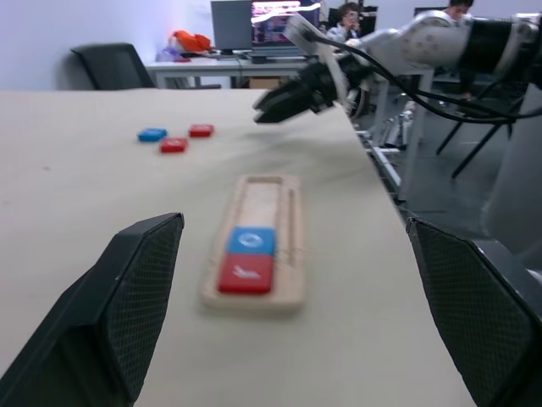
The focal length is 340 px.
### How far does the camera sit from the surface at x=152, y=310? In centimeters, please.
Around 7.7 cm

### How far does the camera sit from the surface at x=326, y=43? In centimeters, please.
Around 37.9 cm

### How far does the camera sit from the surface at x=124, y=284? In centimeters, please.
Around 6.4 cm

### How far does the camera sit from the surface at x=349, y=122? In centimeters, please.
Around 49.7 cm

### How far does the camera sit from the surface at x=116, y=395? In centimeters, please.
Around 6.4 cm

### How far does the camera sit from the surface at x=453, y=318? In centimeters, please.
Around 7.8 cm

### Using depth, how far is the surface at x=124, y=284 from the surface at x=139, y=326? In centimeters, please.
Around 1.2 cm

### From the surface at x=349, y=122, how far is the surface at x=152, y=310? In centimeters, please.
Around 46.8 cm

